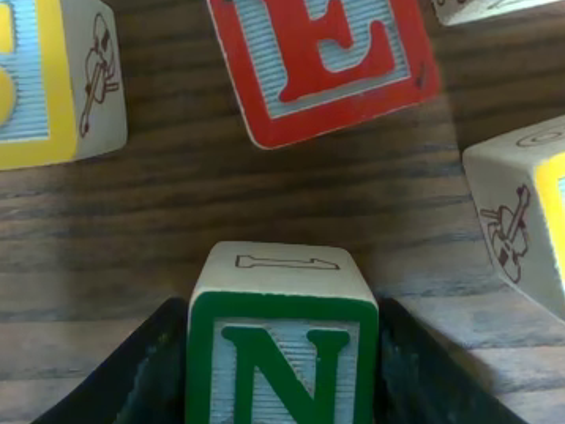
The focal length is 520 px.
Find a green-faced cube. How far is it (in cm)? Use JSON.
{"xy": [283, 304], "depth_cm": 7.9}
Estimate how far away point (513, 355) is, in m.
0.11
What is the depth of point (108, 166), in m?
0.11
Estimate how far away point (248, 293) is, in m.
0.08
